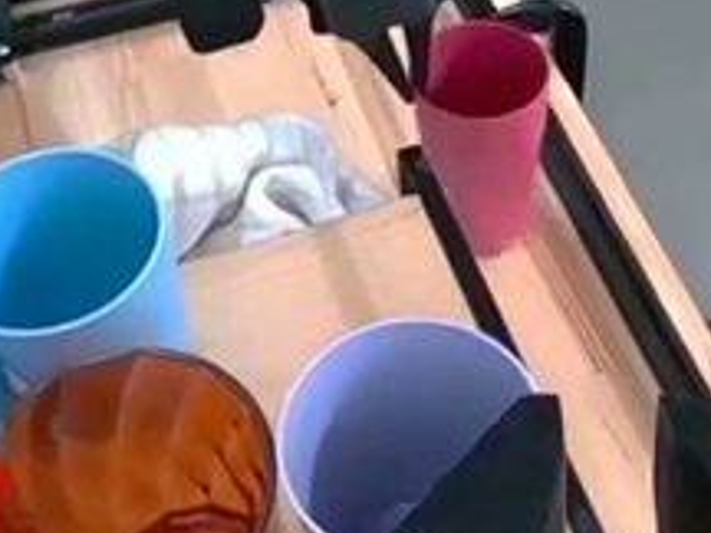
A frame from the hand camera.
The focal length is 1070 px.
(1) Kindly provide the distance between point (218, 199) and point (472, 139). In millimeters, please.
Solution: roughly 143 mm
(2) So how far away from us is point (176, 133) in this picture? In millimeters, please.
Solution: roughly 600 mm
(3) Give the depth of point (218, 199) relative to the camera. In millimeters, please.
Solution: roughly 599 mm
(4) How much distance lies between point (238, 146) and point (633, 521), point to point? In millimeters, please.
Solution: roughly 299 mm
